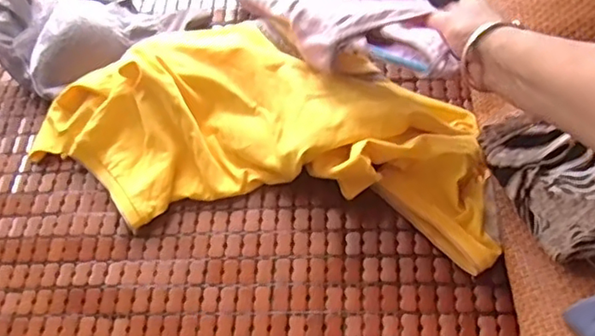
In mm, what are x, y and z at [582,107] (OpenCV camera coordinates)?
(194, -41, 417)

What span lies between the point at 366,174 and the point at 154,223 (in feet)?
0.78

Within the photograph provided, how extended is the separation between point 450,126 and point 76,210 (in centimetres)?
42.1

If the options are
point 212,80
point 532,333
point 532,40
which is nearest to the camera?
point 532,40

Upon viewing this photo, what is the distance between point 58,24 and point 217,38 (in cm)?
20.6

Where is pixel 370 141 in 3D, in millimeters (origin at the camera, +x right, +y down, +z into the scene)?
(71, -26, 592)

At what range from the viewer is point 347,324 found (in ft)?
1.87

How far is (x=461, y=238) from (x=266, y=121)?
9.39 inches

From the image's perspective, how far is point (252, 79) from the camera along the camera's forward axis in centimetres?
68.0

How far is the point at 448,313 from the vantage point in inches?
22.52

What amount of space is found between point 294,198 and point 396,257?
5.01 inches

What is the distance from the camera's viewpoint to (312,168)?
64.0cm

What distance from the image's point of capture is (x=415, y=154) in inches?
23.44

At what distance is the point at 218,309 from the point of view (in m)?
0.58

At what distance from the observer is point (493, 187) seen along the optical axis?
1.983 ft

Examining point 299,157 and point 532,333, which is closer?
point 532,333

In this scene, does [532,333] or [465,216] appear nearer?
[532,333]

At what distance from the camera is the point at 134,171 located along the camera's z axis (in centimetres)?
66.0

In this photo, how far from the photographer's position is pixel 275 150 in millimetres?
644

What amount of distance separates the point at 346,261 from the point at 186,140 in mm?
220

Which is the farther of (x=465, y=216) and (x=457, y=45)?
(x=465, y=216)

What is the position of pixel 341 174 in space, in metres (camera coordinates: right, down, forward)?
(0.044, 0.007, 0.611)

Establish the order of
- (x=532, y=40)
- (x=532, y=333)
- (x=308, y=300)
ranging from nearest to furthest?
(x=532, y=40) → (x=532, y=333) → (x=308, y=300)
